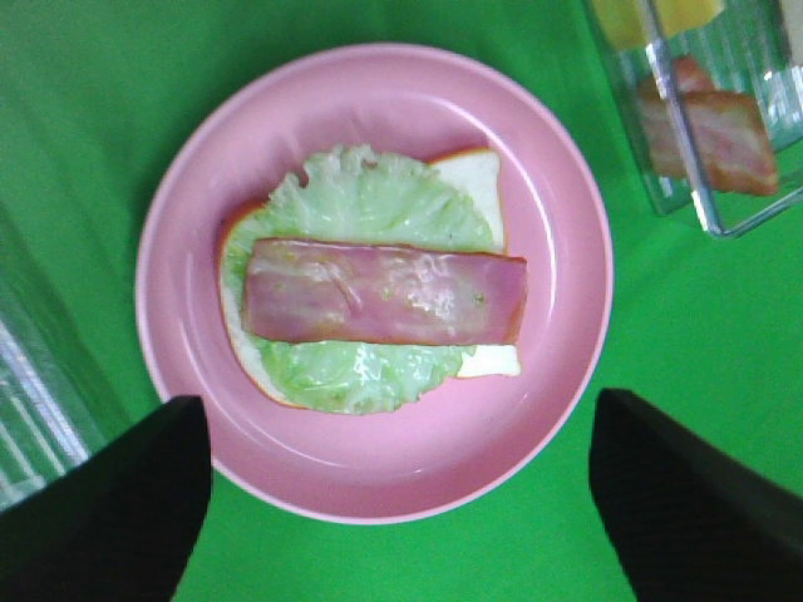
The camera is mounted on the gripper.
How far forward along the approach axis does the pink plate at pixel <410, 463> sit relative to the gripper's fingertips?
15.0 centimeters more.
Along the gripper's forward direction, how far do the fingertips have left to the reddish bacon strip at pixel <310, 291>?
13.8 centimeters along the approach axis.
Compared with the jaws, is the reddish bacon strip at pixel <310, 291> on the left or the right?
Left, as far as I can tell.
